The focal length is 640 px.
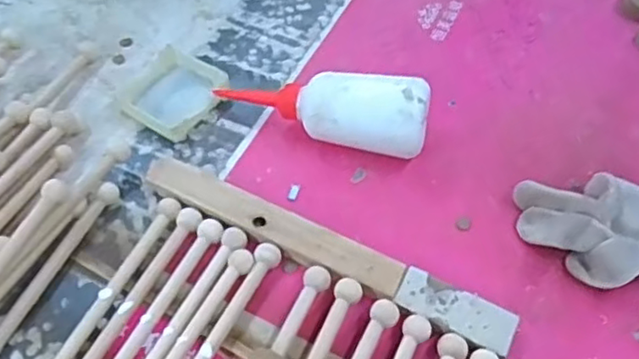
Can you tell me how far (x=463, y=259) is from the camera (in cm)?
47.4

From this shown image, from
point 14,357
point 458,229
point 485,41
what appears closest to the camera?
point 14,357

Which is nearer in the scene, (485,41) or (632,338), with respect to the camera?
(632,338)

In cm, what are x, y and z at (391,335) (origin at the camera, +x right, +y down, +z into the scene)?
(4.9, 10.6, 43.1)

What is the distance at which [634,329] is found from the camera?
436 millimetres

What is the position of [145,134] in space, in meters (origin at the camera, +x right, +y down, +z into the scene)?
(-0.147, -0.038, 0.538)

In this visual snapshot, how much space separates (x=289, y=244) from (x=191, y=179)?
3.63 inches

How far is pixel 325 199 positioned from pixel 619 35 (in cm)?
32.7

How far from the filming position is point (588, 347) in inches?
17.02

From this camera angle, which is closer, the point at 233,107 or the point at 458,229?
the point at 458,229

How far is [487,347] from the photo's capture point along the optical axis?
16.41 inches

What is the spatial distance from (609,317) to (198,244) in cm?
29.6

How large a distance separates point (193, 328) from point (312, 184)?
14.8cm

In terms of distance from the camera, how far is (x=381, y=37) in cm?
59.8

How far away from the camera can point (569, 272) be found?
0.458 m

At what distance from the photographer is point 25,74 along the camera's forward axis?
22.53 inches

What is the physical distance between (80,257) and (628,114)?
463mm

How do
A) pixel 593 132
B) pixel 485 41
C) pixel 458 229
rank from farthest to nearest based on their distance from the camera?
pixel 485 41
pixel 593 132
pixel 458 229

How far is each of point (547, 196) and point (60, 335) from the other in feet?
1.187

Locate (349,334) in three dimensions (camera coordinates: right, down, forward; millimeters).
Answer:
(21, 107, 438)

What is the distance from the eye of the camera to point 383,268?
0.446 meters

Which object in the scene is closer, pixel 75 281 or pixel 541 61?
pixel 75 281

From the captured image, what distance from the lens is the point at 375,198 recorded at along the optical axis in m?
0.505
